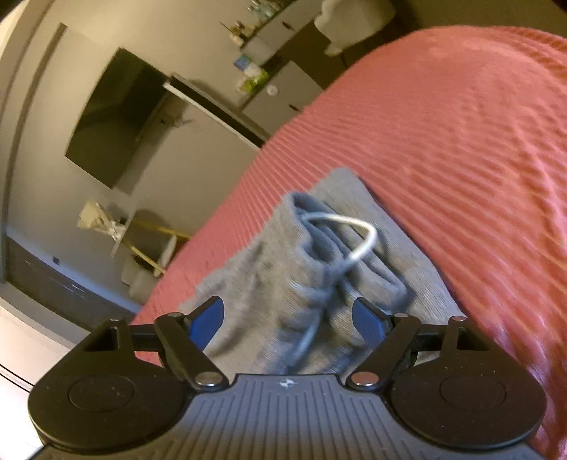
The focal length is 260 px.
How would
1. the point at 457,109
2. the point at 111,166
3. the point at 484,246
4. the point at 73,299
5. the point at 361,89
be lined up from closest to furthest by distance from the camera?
the point at 484,246 < the point at 457,109 < the point at 361,89 < the point at 111,166 < the point at 73,299

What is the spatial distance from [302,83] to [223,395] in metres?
1.470

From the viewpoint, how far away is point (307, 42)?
1.087 metres

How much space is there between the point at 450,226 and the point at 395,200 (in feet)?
0.241

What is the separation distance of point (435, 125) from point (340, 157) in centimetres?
15.3

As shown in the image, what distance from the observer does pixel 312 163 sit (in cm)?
42.9

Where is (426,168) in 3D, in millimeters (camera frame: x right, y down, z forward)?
(139, -77, 237)

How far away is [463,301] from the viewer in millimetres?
157

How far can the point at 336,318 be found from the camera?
0.639ft

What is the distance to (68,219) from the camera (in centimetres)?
185.3

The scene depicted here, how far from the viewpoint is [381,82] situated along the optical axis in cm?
38.8

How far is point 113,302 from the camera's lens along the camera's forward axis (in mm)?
2559

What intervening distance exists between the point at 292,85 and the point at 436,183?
127.3cm

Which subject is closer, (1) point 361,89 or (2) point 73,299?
(1) point 361,89

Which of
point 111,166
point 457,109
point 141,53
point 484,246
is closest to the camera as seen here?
point 484,246

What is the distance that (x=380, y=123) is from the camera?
334 millimetres

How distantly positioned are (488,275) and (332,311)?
0.122m

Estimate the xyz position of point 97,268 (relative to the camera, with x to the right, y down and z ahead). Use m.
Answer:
(-1.986, 0.249, 2.234)

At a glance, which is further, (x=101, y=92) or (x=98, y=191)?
(x=98, y=191)

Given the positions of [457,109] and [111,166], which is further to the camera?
[111,166]

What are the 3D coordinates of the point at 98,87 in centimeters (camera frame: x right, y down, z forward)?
(-130.9, -107.5, 122.7)

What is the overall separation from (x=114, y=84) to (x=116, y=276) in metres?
1.887

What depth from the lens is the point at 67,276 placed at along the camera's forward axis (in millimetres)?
2244
